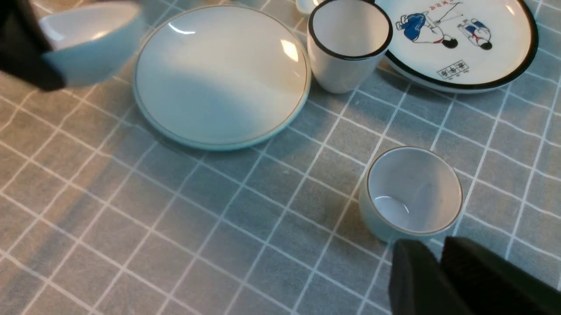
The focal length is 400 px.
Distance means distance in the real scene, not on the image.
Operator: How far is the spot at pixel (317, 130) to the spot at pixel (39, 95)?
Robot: Approximately 291 mm
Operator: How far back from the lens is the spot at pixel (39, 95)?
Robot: Approximately 414 mm
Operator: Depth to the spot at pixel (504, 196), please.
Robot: Approximately 386 mm
